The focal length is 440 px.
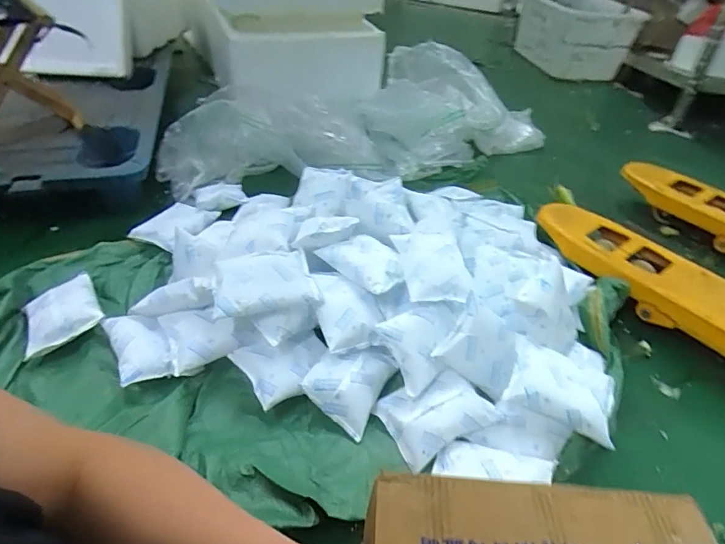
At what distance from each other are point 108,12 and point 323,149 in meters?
0.655

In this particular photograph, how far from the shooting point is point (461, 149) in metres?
1.263

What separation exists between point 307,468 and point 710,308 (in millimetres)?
749

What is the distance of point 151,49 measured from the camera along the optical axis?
1.393 metres

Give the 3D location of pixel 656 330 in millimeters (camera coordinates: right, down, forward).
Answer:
(573, 114, 851)

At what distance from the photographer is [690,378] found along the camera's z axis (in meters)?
0.784

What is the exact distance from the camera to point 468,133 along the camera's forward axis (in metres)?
1.245

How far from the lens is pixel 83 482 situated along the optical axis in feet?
0.906

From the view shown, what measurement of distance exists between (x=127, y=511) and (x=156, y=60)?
1.452m

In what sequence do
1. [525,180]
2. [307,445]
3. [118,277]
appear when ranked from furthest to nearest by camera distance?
1. [525,180]
2. [118,277]
3. [307,445]

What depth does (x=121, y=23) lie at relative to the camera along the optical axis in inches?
45.29

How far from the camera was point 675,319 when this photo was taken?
0.814 meters

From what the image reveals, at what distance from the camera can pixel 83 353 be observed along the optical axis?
71.8cm

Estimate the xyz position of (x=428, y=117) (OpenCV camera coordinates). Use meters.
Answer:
(0.178, -0.414, 1.168)

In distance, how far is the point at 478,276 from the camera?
750mm

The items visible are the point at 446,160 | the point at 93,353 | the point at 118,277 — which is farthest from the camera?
the point at 446,160

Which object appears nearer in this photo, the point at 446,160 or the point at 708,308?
the point at 708,308

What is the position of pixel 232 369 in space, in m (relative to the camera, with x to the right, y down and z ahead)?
(-0.207, 0.155, 0.698)

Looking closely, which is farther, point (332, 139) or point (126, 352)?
point (332, 139)

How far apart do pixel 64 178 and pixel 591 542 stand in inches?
40.31

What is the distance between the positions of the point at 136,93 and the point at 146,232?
0.498m

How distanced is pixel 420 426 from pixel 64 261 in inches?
27.97

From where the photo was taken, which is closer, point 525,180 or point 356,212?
point 356,212
